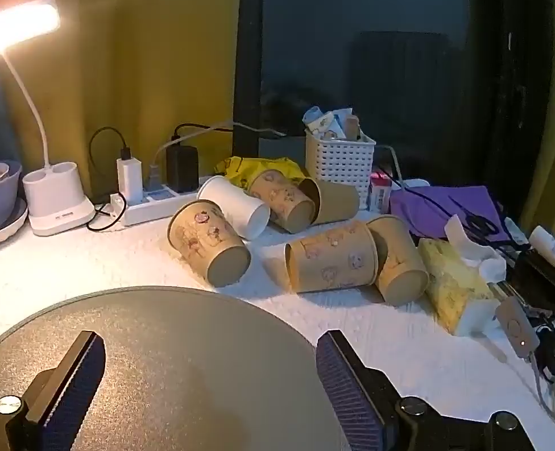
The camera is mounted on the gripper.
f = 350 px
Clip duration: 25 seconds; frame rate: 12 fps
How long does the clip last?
The clip lasts 25 seconds.
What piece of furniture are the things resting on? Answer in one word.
Table
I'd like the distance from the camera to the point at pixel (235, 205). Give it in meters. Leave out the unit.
0.446
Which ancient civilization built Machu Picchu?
The Inca
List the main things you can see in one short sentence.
There are several paper cups, a lamp, a power strip with chargers, a white basket, a tissue pack, a purple cloth and a round grey mat.
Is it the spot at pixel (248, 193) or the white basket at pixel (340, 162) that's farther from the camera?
white basket at pixel (340, 162)
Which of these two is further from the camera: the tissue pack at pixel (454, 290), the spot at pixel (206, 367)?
tissue pack at pixel (454, 290)
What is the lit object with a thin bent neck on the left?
A white desk lamp
